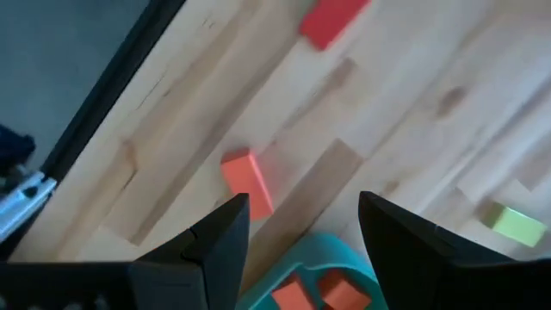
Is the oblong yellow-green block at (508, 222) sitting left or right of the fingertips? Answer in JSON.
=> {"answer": "right"}
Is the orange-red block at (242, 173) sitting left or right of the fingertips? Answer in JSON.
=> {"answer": "left"}
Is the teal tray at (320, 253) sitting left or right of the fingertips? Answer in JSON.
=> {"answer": "right"}
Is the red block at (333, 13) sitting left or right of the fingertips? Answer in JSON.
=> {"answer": "right"}
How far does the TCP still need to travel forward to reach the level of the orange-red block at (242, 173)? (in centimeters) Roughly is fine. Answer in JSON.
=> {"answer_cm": 13}
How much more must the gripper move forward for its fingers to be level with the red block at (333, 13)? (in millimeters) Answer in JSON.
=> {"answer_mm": 169}
